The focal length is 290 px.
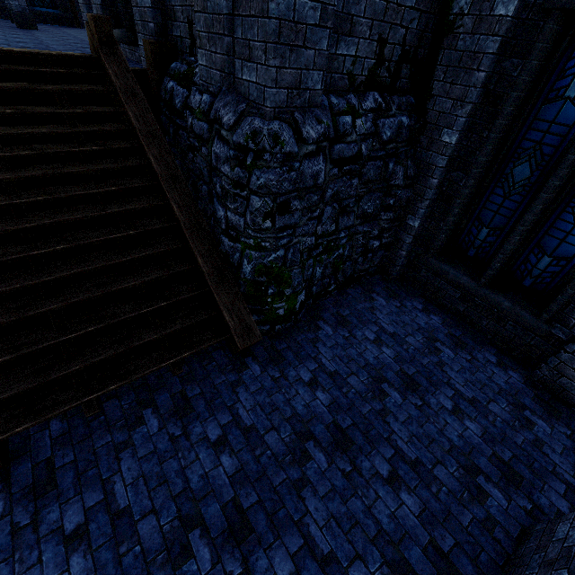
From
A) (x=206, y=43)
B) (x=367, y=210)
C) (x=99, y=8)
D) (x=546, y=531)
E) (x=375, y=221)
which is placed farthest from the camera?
(x=99, y=8)

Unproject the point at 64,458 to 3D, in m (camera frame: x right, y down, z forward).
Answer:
(-2.51, 1.92, 3.23)

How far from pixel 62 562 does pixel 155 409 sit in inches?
58.9

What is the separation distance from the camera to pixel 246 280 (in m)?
4.30

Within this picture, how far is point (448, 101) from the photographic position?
174 inches

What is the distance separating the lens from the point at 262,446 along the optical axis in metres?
3.55

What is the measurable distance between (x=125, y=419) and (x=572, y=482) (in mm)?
5673

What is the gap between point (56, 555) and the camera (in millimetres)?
2650

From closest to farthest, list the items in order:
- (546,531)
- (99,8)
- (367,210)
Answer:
(546,531), (367,210), (99,8)

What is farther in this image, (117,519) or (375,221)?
(375,221)

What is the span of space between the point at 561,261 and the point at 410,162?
9.27 ft

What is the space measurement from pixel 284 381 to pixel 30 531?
299 cm

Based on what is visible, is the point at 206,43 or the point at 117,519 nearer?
the point at 117,519

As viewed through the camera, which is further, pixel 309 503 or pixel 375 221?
pixel 375 221

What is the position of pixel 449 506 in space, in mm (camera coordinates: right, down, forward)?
(1848, 2492, 3275)

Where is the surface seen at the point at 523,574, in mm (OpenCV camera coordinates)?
(2142, 2607, 2611)

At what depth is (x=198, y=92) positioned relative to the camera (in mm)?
4305

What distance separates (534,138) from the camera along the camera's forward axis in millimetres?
4250

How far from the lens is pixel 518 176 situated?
453cm

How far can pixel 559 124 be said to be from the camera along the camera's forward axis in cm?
400

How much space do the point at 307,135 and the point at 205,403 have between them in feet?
12.2

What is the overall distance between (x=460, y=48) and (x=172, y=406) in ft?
20.9

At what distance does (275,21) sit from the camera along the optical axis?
9.18ft
